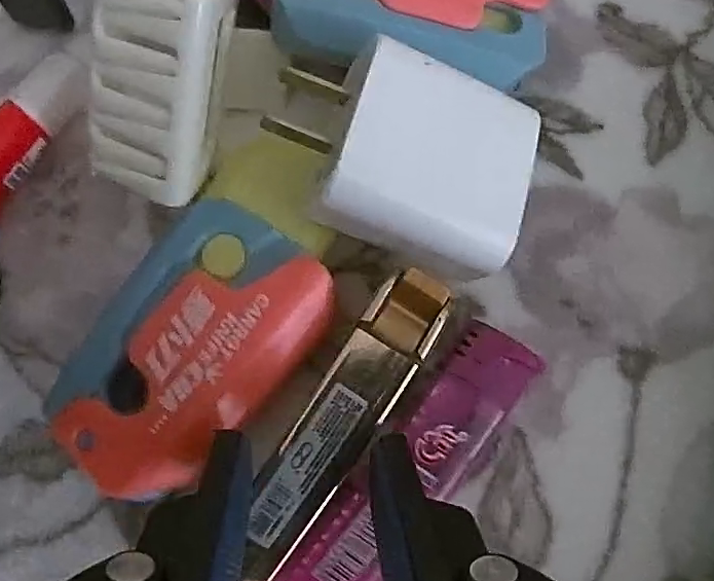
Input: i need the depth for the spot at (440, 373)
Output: 14.2 cm
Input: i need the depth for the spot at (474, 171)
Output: 12.7 cm
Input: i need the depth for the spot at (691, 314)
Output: 14.4 cm
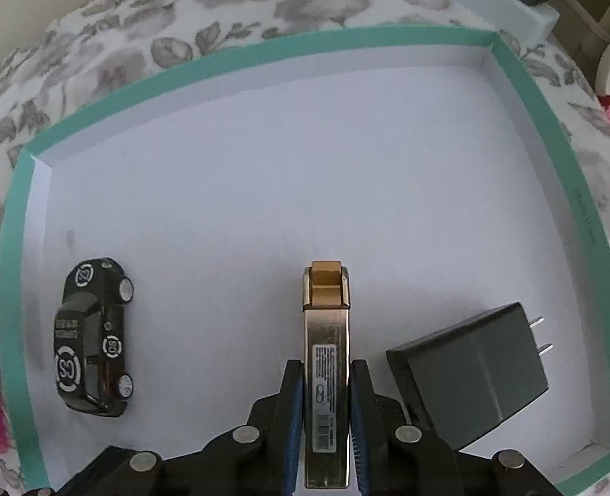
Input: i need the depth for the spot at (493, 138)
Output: 15.2 cm
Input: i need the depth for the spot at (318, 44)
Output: 15.0 cm
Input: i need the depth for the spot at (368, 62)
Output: 16.4 cm
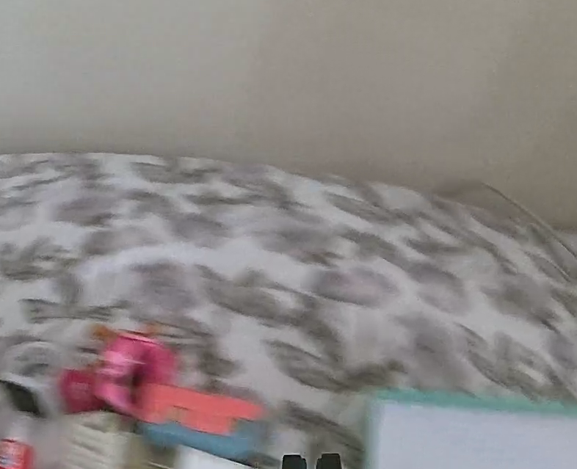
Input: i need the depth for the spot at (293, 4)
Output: 41.2 cm
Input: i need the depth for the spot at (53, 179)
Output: 46.1 cm
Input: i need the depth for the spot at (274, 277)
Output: 36.7 cm
